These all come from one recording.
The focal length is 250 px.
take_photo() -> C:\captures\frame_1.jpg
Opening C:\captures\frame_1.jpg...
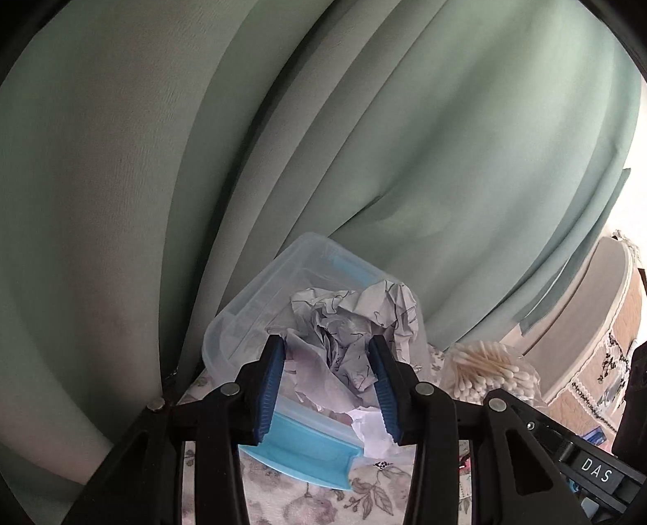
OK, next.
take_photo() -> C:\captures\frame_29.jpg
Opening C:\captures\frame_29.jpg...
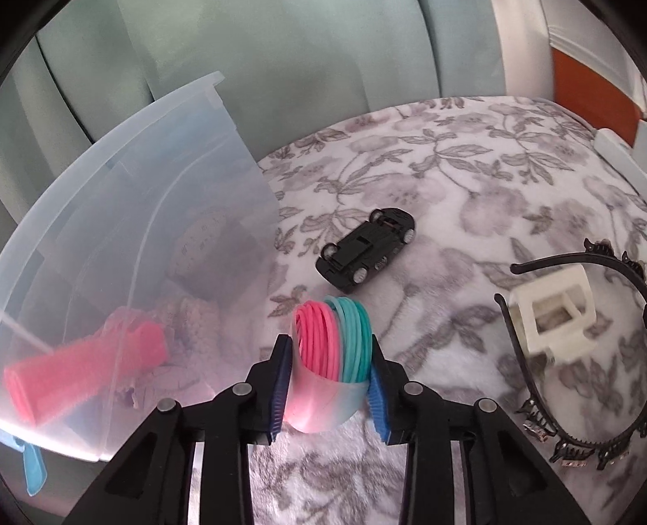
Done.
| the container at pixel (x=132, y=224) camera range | 8.7cm |
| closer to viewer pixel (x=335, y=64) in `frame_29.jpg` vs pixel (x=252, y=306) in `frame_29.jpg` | Pixel (x=252, y=306) in `frame_29.jpg` |
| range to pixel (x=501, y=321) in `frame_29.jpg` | 11.6cm |
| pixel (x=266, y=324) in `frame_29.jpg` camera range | 18.5cm |
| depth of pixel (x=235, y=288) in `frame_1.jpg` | 42.9cm |
